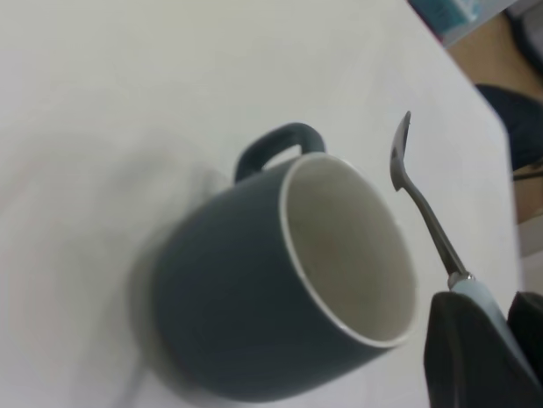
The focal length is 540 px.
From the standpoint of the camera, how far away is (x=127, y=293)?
9.27 inches

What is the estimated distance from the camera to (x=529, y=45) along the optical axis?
356.4 centimetres

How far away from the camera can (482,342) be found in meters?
0.102

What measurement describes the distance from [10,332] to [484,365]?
0.555 feet

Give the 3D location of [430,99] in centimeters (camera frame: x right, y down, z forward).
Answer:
(17.8, -11.7, 60.5)

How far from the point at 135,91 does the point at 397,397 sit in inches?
9.50

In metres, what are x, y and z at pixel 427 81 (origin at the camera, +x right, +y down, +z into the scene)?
(0.180, -0.142, 0.623)

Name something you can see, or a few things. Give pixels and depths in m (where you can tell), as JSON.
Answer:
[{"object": "grey cup", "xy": [239, 291], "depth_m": 0.192}, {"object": "blue spoon", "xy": [424, 212]}]

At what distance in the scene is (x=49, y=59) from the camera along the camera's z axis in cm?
26.1

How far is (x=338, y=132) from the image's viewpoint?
424mm

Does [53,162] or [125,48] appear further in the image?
[125,48]

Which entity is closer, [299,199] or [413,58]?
[299,199]

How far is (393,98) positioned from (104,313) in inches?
15.34

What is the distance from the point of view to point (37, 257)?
0.217 m

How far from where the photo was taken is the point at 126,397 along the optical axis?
8.55 inches

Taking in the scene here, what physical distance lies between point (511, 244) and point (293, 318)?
1.612 feet

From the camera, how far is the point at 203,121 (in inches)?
12.47

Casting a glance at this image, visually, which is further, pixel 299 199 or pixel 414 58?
pixel 414 58
